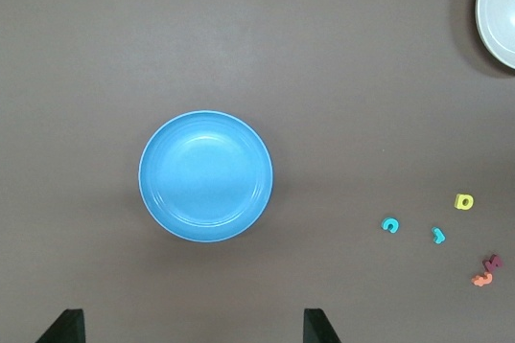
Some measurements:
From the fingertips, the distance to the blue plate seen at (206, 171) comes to 40.6 centimetres.
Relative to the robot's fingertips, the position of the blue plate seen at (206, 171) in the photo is higher.
